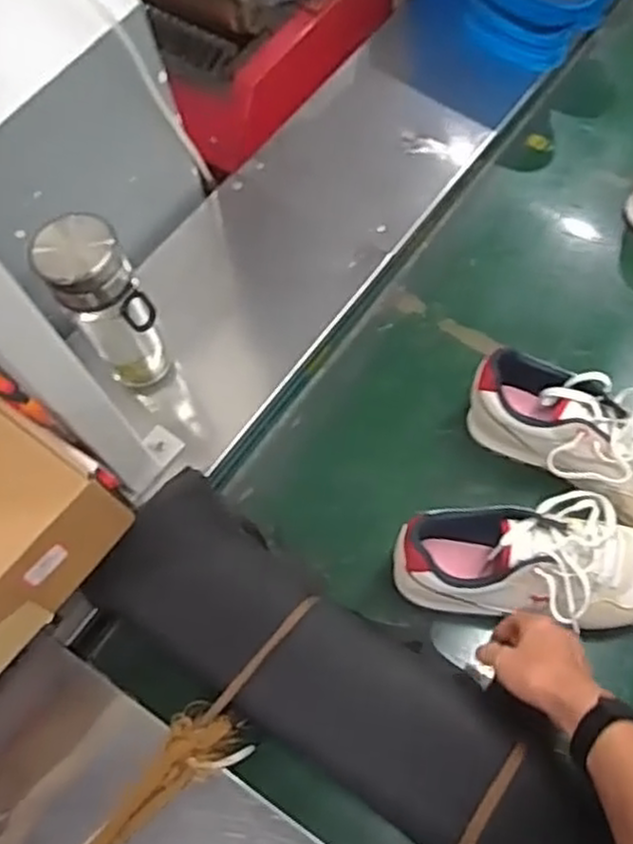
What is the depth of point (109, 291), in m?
0.717
